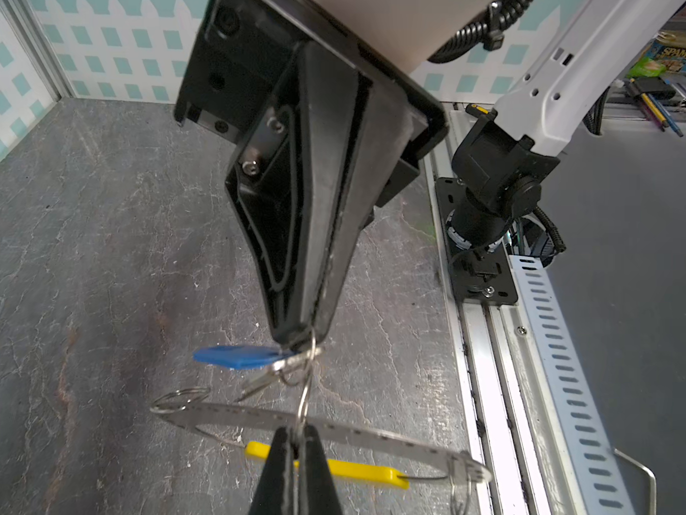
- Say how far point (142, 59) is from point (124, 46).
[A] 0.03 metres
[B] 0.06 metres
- [A]
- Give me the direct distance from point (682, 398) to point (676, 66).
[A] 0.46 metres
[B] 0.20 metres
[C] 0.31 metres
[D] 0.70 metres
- [D]
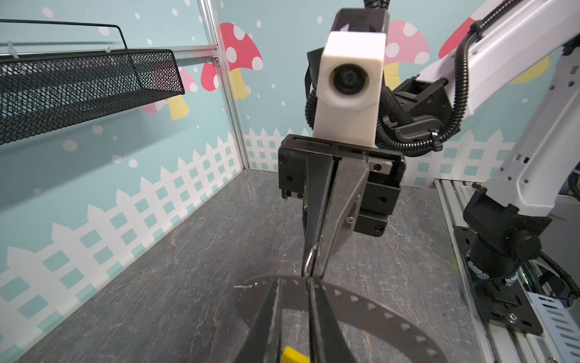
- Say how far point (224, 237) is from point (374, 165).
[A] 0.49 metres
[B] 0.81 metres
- [A]
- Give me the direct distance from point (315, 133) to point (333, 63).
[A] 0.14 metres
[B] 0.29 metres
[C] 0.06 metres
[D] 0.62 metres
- [C]
